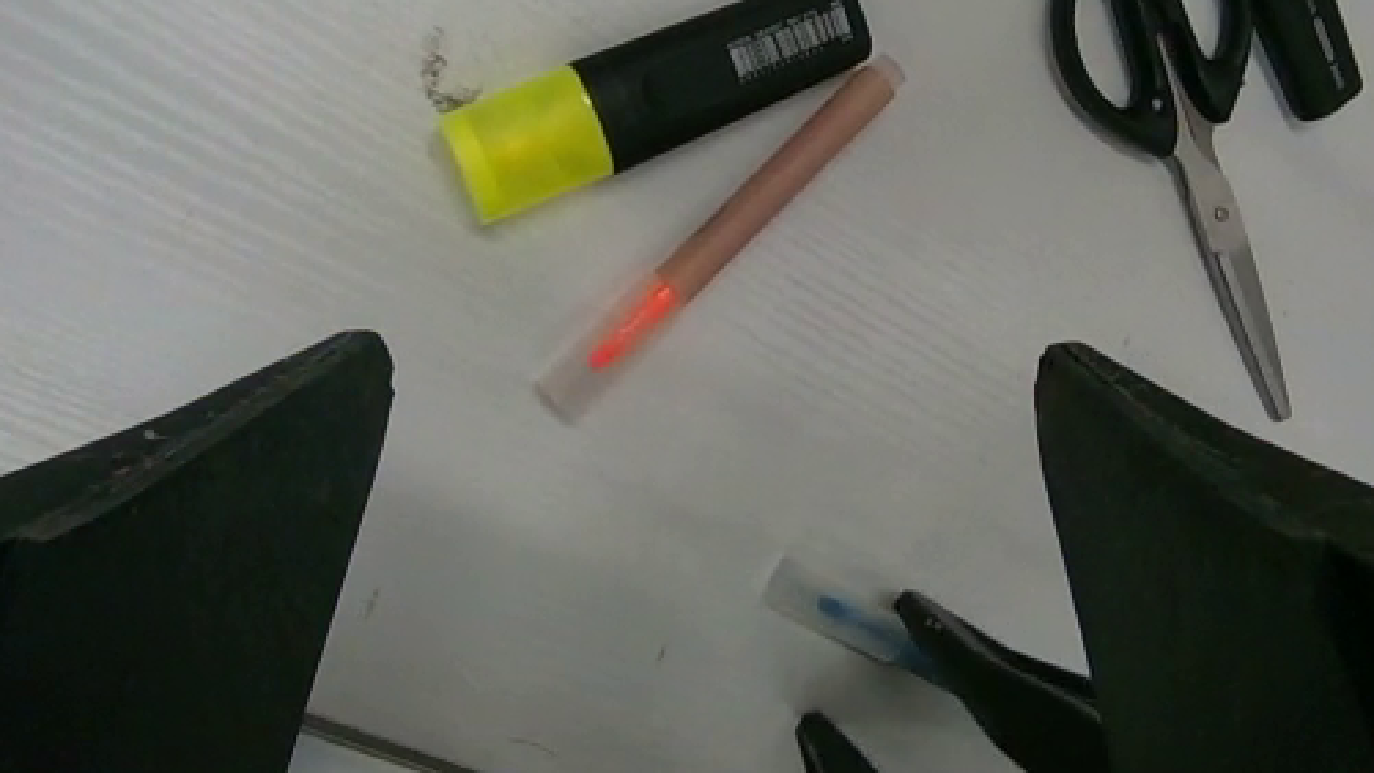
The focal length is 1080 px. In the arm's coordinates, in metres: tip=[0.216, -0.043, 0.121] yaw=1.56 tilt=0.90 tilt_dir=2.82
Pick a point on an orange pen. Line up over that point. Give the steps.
Orange pen: at (706, 253)
Where the gripper would land: (554, 287)
Error right in the picture ≈ 0.035 m
Error up in the picture ≈ 0.007 m
Picture right, in the arm's axes = (cos(yaw), sin(yaw)) = (cos(1.56), sin(1.56)) = (0.011, 1.000)
Picture up, in the arm's axes = (-sin(yaw), cos(yaw)) = (-1.000, 0.011)
Move = error right * picture right + error up * picture up = 0.035 * (0.011, 1.000) + 0.007 * (-1.000, 0.011) = (-0.007, 0.035) m
New position = tip + move = (0.216, -0.043) + (-0.007, 0.035) = (0.209, -0.008) m
Length of the move = sqrt((-0.007)^2 + 0.035^2) = 0.036 m
Lined up already (within 0.02 m)? 0.036 >= 0.02, so no
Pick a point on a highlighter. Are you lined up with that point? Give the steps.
Highlighter: at (607, 111)
Where the gripper would land: (554, 287)
Error right in the picture ≈ 0.009 m
Error up in the picture ≈ 0.040 m
Picture right, in the arm's axes = (cos(yaw), sin(yaw)) = (cos(1.56), sin(1.56)) = (0.011, 1.000)
Picture up, in the arm's axes = (-sin(yaw), cos(yaw)) = (-1.000, 0.011)
Move = error right * picture right + error up * picture up = 0.009 * (0.011, 1.000) + 0.040 * (-1.000, 0.011) = (-0.040, 0.009) m
New position = tip + move = (0.216, -0.043) + (-0.040, 0.009) = (0.176, -0.034) m
Length of the move = sqrt((-0.040)^2 + 0.009^2) = 0.041 m
Lined up (within 0.02 m)? 0.041 >= 0.02, so no
